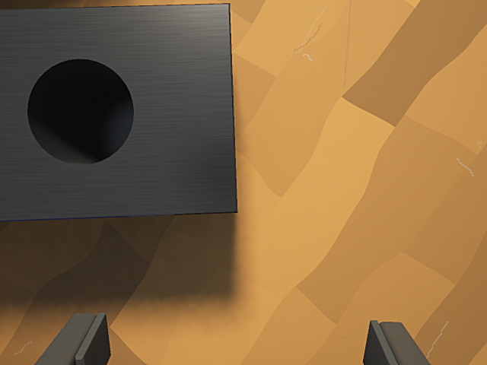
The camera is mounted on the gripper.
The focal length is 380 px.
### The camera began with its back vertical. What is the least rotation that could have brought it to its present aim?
88 degrees

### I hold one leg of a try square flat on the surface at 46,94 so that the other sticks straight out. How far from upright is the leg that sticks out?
90 degrees

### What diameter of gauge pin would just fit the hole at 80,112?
3.3 centimeters

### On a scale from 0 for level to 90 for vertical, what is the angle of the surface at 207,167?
0 degrees

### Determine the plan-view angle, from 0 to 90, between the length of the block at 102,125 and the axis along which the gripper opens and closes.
4 degrees

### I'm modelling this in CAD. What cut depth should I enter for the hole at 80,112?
4.1 centimeters

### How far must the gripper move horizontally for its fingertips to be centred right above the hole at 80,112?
7.8 centimeters

